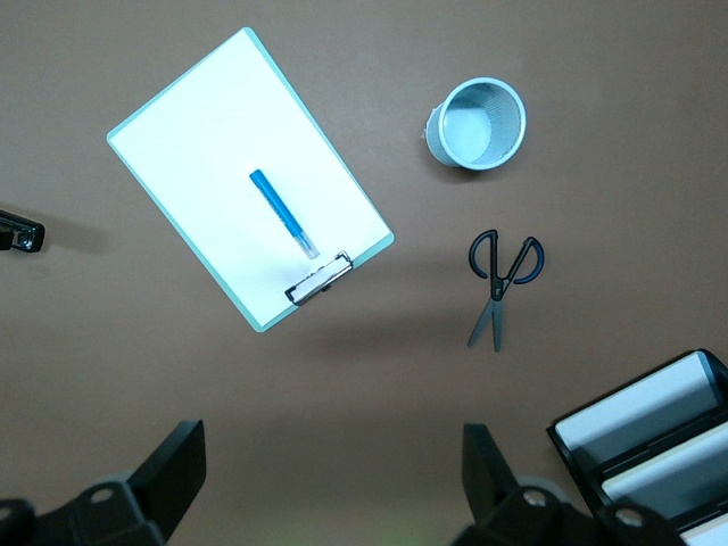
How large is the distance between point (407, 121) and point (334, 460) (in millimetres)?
470

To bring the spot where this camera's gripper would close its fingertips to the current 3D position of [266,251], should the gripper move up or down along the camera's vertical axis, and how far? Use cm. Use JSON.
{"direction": "up", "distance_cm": 8.9}

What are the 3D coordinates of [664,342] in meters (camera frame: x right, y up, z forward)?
(0.407, -0.093, 0.596)

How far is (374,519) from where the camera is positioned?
64.4 centimetres

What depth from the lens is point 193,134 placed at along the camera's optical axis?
534 millimetres

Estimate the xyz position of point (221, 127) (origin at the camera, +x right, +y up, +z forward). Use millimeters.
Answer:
(-177, 179, 533)

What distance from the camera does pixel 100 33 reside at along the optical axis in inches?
20.14

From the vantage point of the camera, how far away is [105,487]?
10.9 cm

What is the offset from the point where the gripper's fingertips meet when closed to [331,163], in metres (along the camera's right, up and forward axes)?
(-0.033, 0.198, 0.379)

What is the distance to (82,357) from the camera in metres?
0.59

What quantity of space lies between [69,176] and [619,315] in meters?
0.73

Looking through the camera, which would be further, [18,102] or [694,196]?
[694,196]

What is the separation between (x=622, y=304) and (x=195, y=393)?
0.59 m

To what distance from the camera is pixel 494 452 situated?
0.13m

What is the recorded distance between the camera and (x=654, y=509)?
0.51m

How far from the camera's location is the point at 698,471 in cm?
49.9

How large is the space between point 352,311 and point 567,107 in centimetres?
36.9

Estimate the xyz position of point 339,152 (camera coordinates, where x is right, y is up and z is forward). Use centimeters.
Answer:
(-3.4, 15.0, 54.2)

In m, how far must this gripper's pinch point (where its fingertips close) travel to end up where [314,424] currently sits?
0.48

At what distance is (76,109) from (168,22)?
15.4 cm

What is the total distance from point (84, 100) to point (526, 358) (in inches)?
25.55

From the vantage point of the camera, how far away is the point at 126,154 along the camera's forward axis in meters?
0.54

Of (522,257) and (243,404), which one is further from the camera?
(243,404)

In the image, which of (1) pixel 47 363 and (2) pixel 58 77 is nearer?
(2) pixel 58 77

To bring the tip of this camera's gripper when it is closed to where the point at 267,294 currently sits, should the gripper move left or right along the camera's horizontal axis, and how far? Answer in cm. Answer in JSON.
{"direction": "left", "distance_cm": 11.8}
